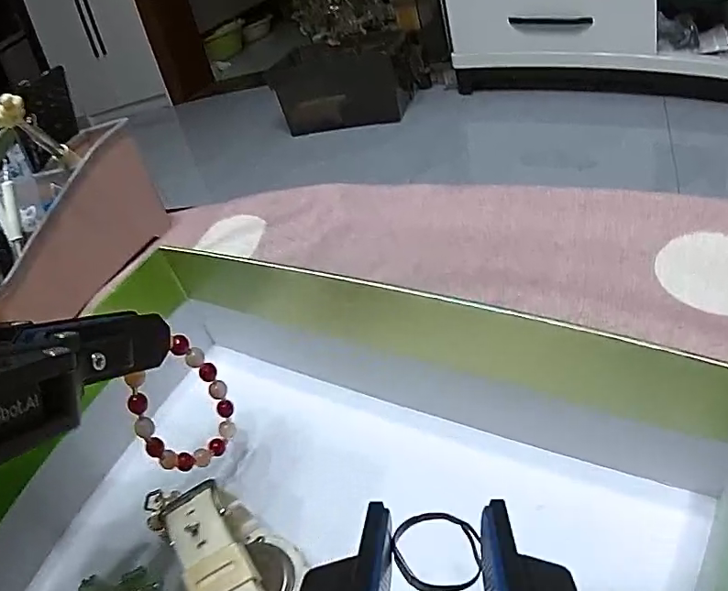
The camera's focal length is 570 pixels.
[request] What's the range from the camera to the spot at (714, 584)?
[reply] 12.1 cm.
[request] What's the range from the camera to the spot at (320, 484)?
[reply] 23.2 cm.
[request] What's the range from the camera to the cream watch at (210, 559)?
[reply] 15.4 cm.
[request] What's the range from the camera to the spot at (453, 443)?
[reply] 22.9 cm.
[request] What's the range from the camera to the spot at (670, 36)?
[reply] 133.1 cm.
